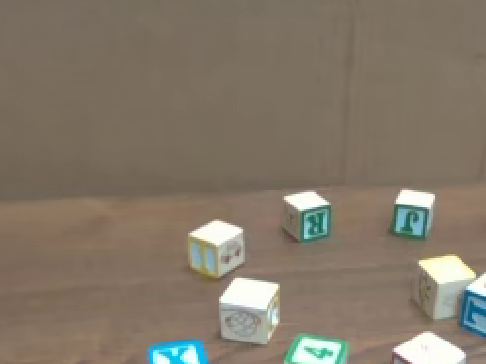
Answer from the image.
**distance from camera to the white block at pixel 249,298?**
Approximately 40.0cm

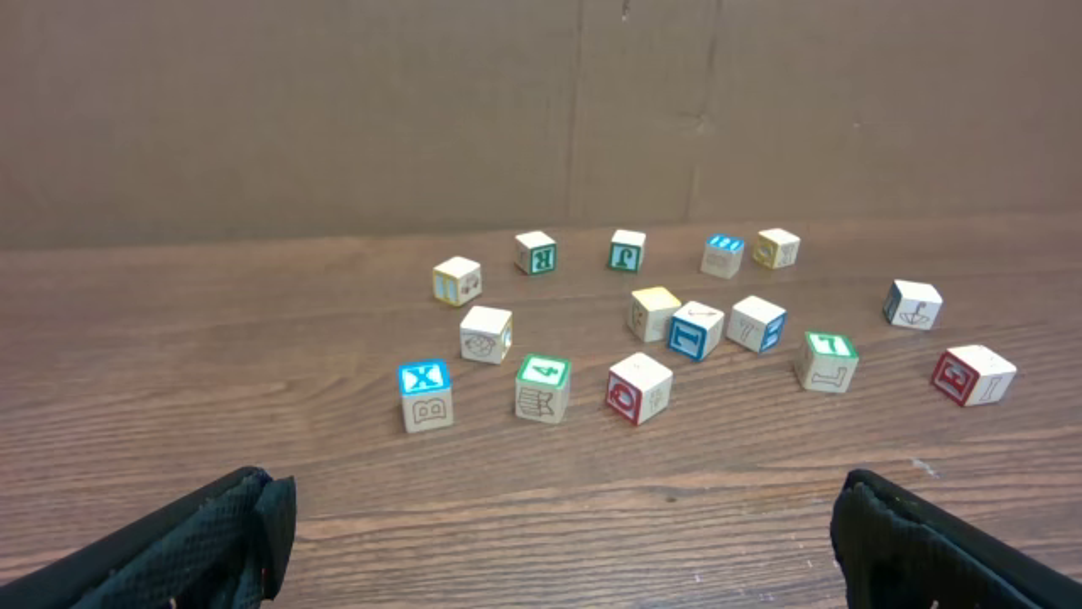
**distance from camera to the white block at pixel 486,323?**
Approximately 40.1cm

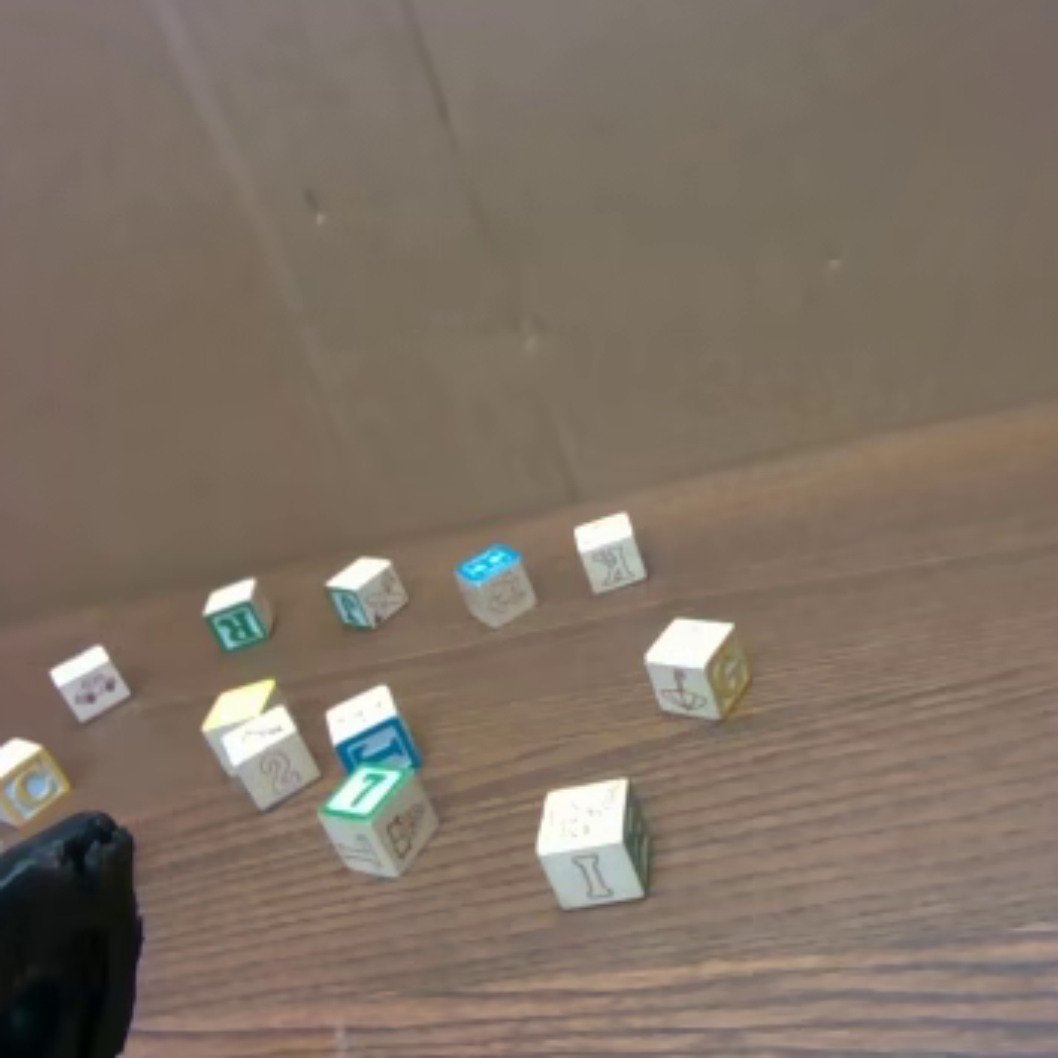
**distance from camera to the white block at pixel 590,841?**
Approximately 32.6cm

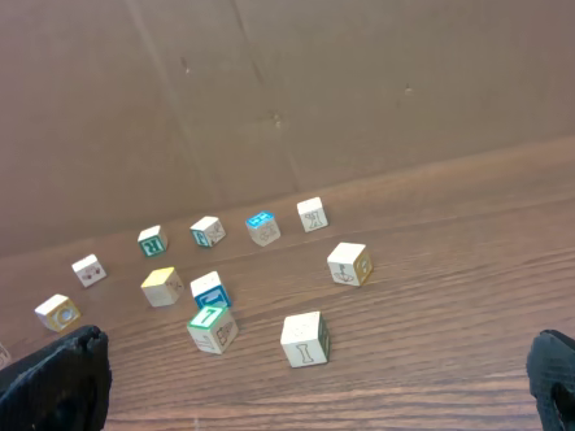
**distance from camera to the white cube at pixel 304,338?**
Approximately 32.6cm

